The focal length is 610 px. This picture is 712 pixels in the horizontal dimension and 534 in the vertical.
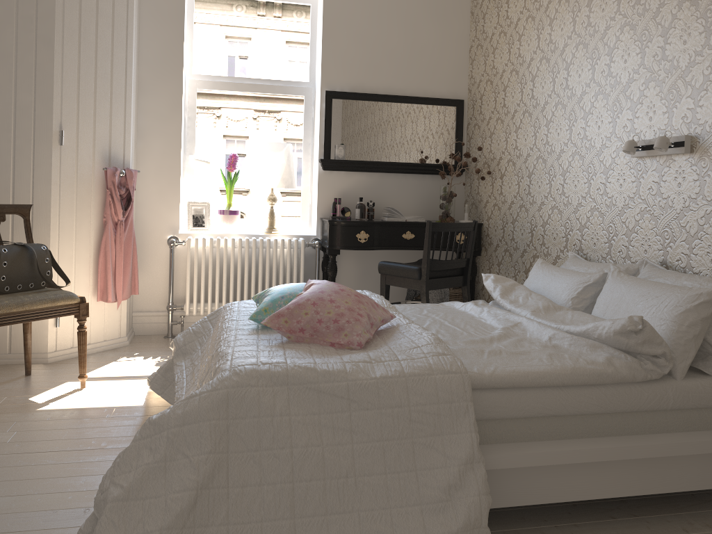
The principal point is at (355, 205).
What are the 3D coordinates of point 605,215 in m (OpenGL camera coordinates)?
(1.20, -0.05, -2.94)

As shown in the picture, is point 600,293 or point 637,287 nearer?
point 637,287

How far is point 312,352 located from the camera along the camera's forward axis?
1.88 meters

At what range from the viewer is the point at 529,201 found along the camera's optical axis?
3674mm

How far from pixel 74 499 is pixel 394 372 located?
1126mm

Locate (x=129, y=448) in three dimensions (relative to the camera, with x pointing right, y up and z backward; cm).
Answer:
(-57, -61, -154)

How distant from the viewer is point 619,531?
1852 mm

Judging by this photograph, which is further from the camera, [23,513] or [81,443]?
[81,443]

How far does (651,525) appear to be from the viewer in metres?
1.89

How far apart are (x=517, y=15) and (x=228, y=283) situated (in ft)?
8.60

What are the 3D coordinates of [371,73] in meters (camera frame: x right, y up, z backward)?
(0.11, 0.96, -4.47)

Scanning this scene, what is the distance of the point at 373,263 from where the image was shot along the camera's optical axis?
4509 mm

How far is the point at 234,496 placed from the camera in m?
1.51

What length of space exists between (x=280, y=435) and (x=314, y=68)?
347 centimetres

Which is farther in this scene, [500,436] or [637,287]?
[637,287]

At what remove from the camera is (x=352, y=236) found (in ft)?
13.2

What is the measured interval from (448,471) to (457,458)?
40 mm

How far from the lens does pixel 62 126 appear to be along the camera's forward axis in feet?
11.4

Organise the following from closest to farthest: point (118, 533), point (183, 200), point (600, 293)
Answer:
point (118, 533)
point (600, 293)
point (183, 200)

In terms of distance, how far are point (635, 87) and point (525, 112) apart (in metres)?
1.02

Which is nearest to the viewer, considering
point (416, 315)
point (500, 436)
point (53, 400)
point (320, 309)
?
point (500, 436)

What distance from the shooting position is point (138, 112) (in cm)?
413

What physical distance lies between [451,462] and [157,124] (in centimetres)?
324
